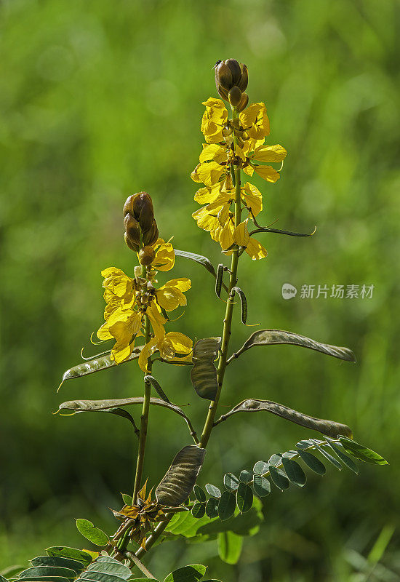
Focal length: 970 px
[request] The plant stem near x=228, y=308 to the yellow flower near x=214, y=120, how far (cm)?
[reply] Best guess: 14 cm.
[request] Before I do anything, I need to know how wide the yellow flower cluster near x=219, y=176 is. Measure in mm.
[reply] 61 mm or so.
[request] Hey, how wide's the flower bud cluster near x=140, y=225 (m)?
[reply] It's about 0.02 m across.
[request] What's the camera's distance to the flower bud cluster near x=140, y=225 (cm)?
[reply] The flower bud cluster near x=140, y=225 sits about 67 cm away.
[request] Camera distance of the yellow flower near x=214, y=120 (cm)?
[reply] 69 cm.
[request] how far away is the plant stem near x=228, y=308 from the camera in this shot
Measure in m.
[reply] Around 0.72 m.
